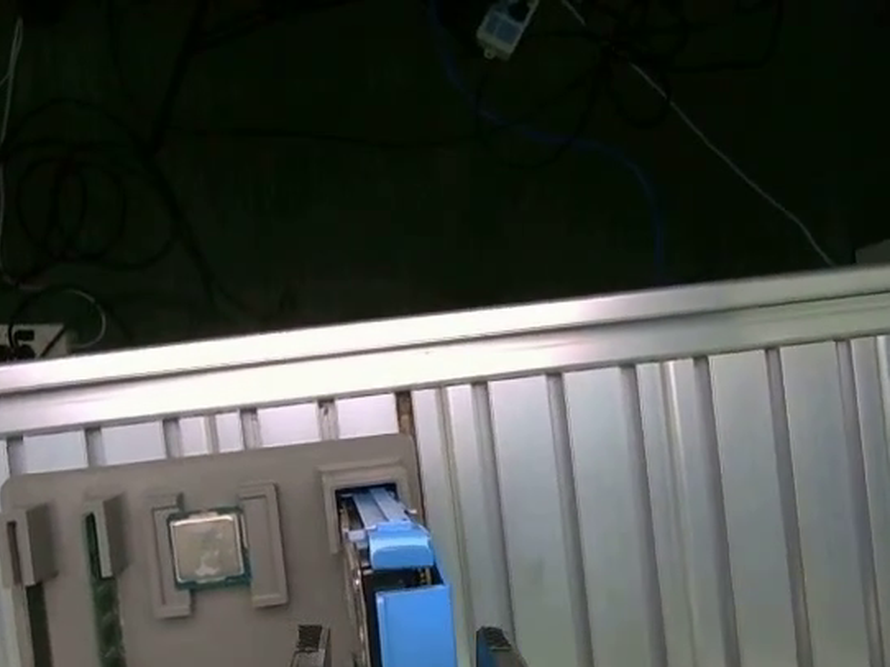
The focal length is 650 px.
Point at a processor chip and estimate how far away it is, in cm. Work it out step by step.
Pixel: (206, 538)
Edge pixels: (203, 511), (212, 583)
Apparent size = sqrt((212 - 203)^2 + (583 - 511)^2) = 73 px
Actual size ≈ 3.5 cm
Distance from the camera = focal length * actual size / apparent size = 650 * 3.5 / 73 = 31.2 cm
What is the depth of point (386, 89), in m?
1.144
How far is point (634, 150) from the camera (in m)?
1.169
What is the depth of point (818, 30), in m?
1.180
